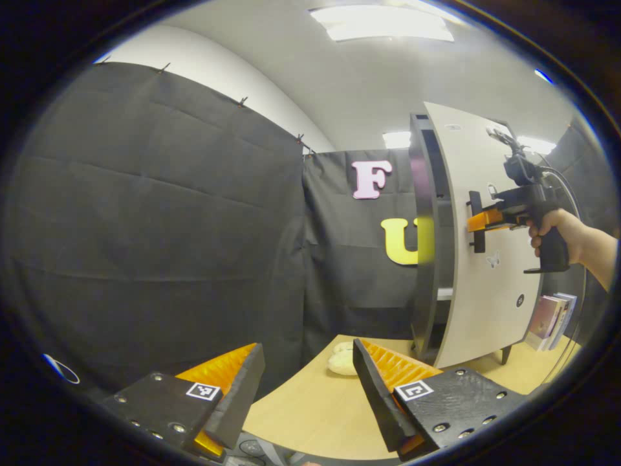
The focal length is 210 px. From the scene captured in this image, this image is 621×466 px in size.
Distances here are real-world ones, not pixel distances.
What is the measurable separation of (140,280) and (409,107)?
3.771m

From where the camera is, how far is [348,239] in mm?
1363

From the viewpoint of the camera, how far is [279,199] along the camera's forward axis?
1349 millimetres

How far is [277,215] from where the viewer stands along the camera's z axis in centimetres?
130.6

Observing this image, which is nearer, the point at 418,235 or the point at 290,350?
the point at 418,235

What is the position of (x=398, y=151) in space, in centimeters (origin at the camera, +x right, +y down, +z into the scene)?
(77.0, -80.6, 156.8)

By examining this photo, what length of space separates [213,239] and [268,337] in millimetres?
672

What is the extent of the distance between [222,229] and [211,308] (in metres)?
0.426

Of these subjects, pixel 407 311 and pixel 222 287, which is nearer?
pixel 222 287

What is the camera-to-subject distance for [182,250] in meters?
0.735

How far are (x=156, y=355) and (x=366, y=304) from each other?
115.7 centimetres

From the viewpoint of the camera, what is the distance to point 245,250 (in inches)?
40.59

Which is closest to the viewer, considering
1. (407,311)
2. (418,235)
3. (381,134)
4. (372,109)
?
(418,235)

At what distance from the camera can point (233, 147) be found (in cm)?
103.8

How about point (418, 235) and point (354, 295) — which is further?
point (354, 295)

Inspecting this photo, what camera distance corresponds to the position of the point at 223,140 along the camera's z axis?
0.977m

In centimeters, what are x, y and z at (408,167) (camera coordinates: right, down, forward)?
(80.8, -61.3, 148.8)

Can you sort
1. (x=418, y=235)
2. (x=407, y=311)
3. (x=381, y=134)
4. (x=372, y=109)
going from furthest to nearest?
(x=381, y=134) → (x=372, y=109) → (x=407, y=311) → (x=418, y=235)

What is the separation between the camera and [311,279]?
1.324 metres

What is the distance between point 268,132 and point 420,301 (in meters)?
1.509

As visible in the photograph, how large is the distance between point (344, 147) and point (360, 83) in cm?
200.6

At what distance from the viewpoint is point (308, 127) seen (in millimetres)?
3002

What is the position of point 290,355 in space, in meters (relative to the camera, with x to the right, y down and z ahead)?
(-0.117, 0.866, 1.083)
